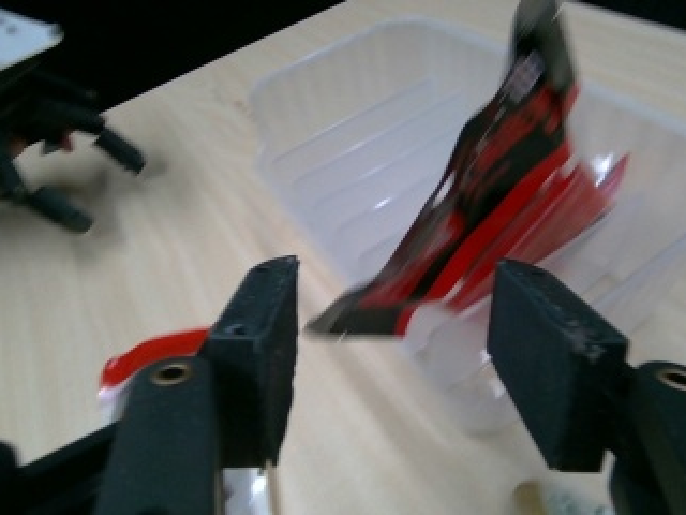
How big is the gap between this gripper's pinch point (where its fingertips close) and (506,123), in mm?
76

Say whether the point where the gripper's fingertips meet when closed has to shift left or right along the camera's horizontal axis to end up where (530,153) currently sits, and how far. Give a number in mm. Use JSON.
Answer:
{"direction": "right", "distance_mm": 53}

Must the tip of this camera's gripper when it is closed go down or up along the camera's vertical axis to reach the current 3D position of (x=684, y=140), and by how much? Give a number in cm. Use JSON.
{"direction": "up", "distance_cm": 5.6}

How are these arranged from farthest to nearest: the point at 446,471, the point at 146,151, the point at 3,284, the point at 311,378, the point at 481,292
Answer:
the point at 146,151 > the point at 3,284 > the point at 311,378 > the point at 446,471 > the point at 481,292

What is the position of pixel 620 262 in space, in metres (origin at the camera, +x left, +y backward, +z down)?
(-0.154, -0.254, 0.003)

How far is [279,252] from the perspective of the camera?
12.64 inches

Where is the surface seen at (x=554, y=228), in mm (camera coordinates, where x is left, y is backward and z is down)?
(-83, -182, -11)

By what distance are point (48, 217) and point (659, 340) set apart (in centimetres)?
38.6

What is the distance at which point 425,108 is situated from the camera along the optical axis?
31.0 centimetres

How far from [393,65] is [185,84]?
294 mm

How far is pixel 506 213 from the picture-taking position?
16.5cm

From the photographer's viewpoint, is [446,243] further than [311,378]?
No

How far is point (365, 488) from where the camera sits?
0.213 metres

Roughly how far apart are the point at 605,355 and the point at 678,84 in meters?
0.388

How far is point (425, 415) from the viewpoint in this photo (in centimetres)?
22.9

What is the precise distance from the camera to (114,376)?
0.866 feet

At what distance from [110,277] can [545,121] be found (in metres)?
0.306

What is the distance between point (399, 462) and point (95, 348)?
0.672ft

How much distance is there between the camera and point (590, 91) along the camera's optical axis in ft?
0.730

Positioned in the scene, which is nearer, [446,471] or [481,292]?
[481,292]

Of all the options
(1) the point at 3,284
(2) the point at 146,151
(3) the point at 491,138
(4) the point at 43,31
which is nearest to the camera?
(3) the point at 491,138

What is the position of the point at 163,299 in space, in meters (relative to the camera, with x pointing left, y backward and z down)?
(0.120, -0.314, 0.028)

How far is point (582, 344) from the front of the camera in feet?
0.226

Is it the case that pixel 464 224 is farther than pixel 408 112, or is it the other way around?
pixel 408 112

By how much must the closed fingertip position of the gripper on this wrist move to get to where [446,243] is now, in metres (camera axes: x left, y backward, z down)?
(-0.027, -0.053, -0.012)

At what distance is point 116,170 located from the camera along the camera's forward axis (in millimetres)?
432

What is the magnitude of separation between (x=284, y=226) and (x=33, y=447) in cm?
19.8
